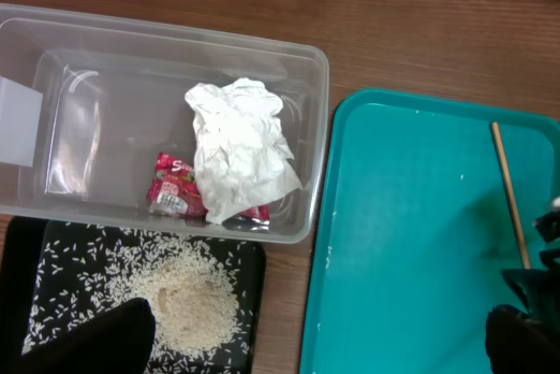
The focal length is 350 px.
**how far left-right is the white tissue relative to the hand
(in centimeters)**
For the white tissue: 8.1 cm to the left.

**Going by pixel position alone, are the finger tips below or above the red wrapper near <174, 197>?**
In the picture, the finger tips are below the red wrapper near <174, 197>.

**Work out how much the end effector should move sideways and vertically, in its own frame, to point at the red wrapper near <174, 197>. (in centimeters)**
The sideways and vertical offset from the gripper's axis to the red wrapper near <174, 197> is 16.0 cm to the left and 9.6 cm down.

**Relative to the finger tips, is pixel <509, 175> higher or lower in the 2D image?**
In the 2D image, pixel <509, 175> appears higher than the finger tips.

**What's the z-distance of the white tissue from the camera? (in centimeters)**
It's about 37.5 cm away.

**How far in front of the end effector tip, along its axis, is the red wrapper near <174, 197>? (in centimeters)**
26.5 cm along the approach axis.

